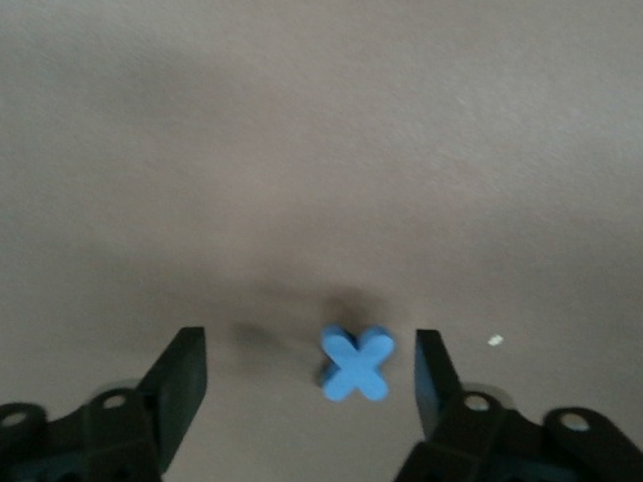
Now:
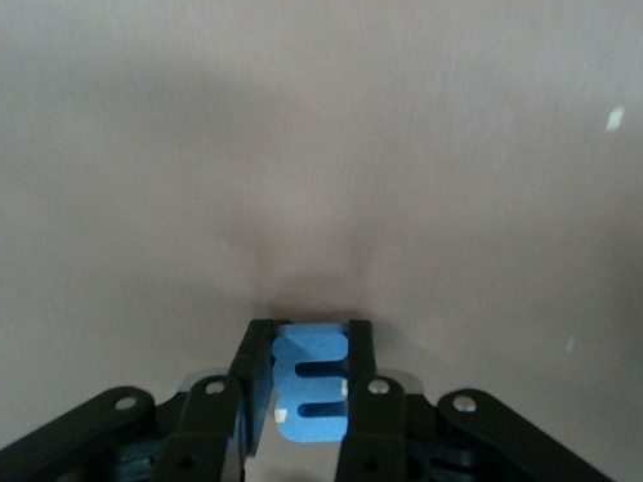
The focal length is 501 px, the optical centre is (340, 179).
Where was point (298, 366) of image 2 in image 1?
moved
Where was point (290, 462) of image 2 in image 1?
out of view
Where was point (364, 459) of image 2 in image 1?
on the gripper
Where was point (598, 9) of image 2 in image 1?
[477, 258]
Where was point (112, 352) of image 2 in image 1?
out of view
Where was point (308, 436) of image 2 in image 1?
out of view
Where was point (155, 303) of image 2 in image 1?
out of view
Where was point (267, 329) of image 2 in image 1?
on the gripper
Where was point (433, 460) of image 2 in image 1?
on the gripper
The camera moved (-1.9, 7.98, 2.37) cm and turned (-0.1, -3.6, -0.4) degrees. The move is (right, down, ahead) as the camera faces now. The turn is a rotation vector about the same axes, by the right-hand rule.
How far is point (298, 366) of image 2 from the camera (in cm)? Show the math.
Same point in image 1: it moved, so can't triangulate
Estimated depth ~ 15.2 cm
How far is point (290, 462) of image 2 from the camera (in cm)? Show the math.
Same point in image 1: out of view, so can't triangulate
Estimated depth ~ 16.6 cm
